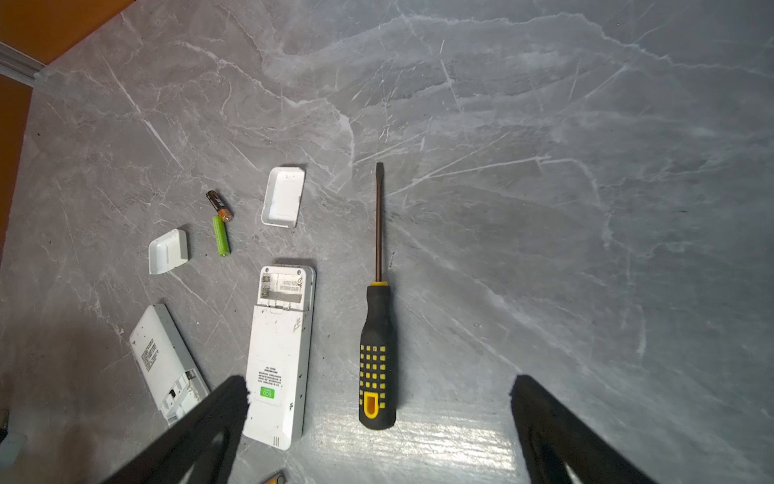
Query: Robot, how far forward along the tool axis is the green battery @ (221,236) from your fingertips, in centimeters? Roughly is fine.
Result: 20 centimeters
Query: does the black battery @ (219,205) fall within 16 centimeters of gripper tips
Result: no
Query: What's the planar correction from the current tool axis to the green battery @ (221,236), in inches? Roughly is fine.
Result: left by 6 inches; down by 2 inches
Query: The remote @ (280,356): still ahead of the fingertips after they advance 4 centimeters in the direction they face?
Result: yes
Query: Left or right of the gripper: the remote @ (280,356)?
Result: left
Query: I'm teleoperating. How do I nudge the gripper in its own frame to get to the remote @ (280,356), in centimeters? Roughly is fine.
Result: left by 8 centimeters; down by 10 centimeters; forward by 10 centimeters
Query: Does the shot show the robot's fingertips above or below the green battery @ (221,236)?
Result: below
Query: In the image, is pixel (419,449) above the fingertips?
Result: no
